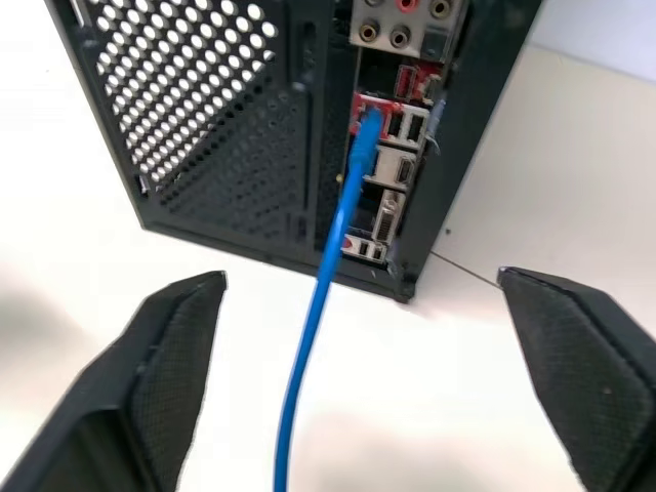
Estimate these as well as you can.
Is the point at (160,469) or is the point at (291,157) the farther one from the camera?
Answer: Farther: the point at (291,157)
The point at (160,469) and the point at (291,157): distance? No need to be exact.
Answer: Somewhere around 0.15 metres.
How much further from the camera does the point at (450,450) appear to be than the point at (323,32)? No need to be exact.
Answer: Just about 0.04 metres.
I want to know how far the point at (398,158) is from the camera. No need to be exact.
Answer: It's 0.18 metres away.
